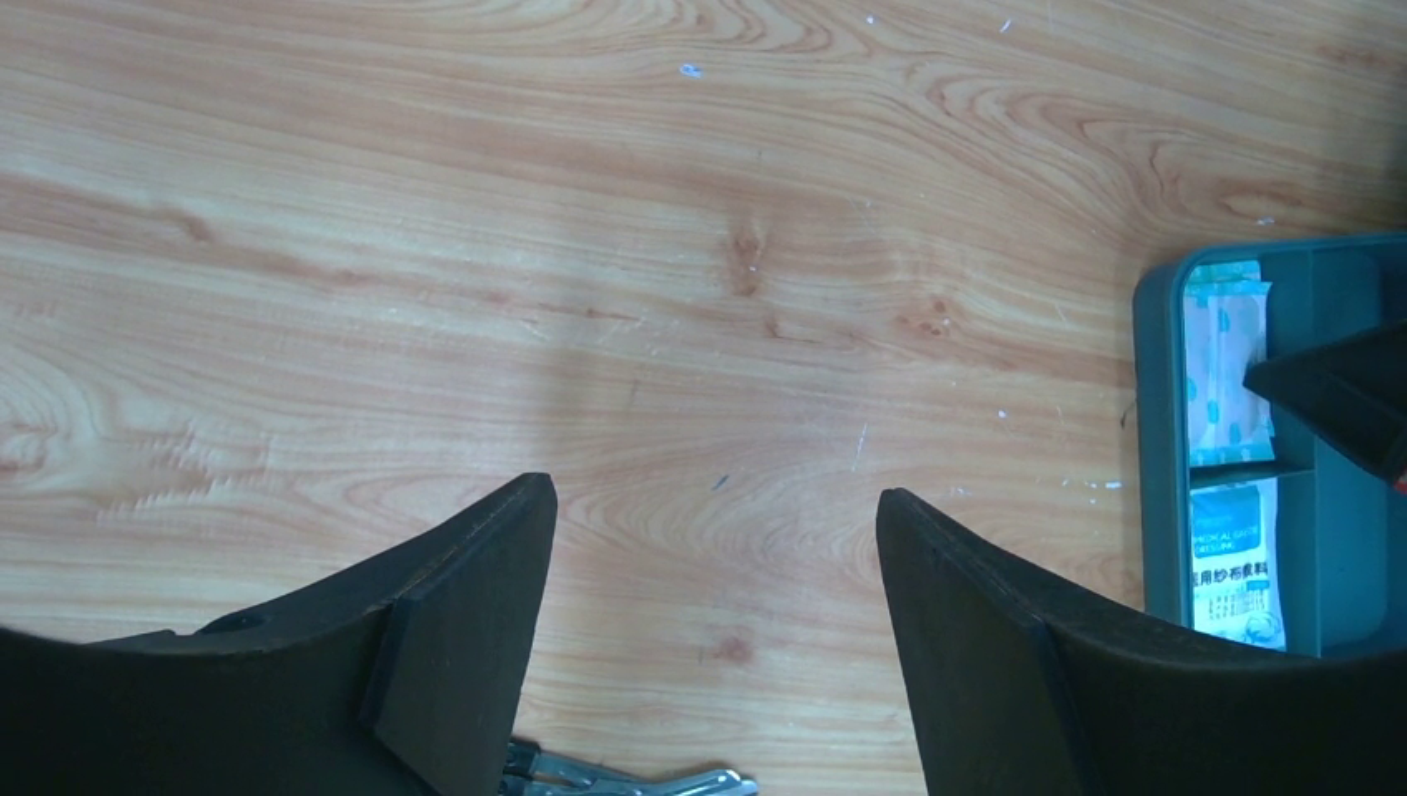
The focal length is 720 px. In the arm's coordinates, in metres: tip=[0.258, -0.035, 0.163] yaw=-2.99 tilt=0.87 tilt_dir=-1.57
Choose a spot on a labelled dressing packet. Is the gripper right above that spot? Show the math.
Labelled dressing packet: pixel (1238, 614)
Where the gripper would land: (649, 441)
Error right in the picture ~ 0.291 m
Error up in the picture ~ -0.082 m
Picture right, in the arm's axes = (cos(yaw), sin(yaw)) = (cos(-2.99), sin(-2.99)) = (-0.989, -0.151)
Picture up, in the arm's axes = (-sin(yaw), cos(yaw)) = (0.151, -0.989)
Move = error right * picture right + error up * picture up = 0.291 * (-0.989, -0.151) + (-0.082) * (0.151, -0.989) = (-0.300, 0.037) m
Goal = tip + move = (0.258, -0.035) + (-0.300, 0.037) = (-0.042, 0.002) m
Length of the move = sqrt((-0.300)**2 + 0.037**2) = 0.302 m
Lined up (within 0.02 m)? 0.302 >= 0.02, so no
